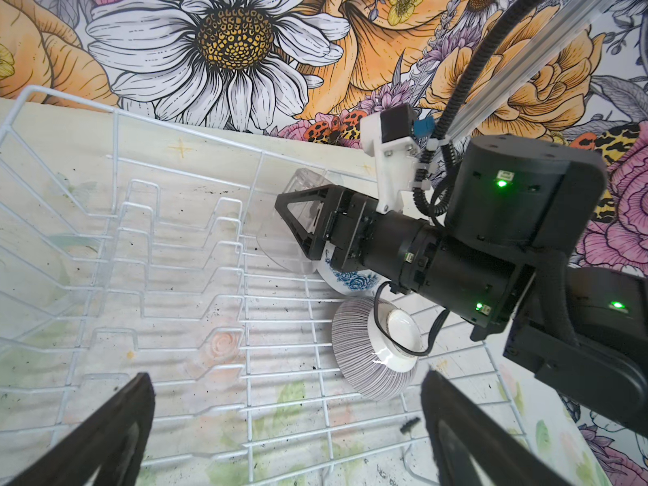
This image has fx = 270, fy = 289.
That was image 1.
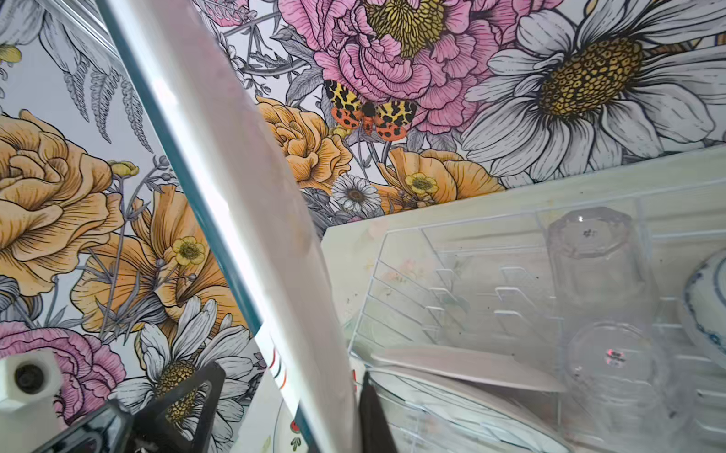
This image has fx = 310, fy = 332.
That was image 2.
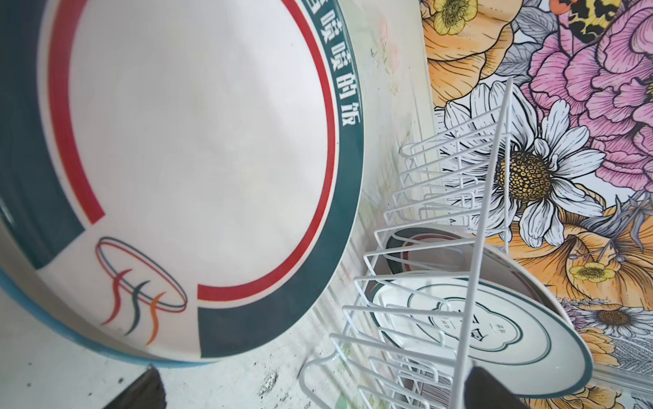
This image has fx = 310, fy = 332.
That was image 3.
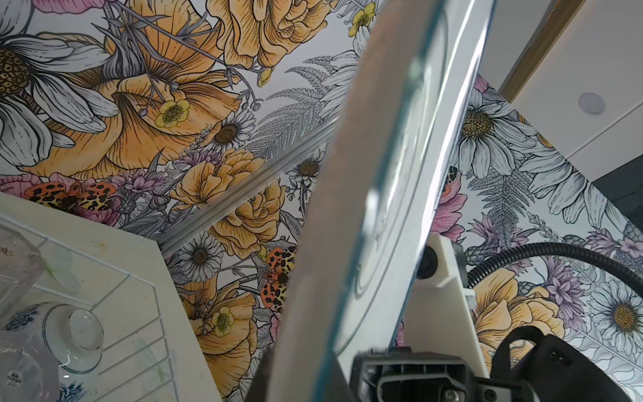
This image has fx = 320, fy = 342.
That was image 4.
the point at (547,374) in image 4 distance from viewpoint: 230 mm
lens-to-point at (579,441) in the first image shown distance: 520 mm
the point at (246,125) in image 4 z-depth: 692 mm
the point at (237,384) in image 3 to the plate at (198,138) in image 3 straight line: 132 mm
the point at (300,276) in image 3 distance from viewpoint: 178 mm
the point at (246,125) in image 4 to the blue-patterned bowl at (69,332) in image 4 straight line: 474 mm
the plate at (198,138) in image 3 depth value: 145 mm
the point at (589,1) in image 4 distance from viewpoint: 1602 mm
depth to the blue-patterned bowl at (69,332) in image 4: 323 mm
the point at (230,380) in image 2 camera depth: 657 mm
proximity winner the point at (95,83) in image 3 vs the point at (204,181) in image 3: The point at (95,83) in image 3
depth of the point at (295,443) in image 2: 495 mm
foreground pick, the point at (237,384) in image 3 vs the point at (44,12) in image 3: The point at (44,12) in image 3
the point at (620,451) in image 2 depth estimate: 279 mm
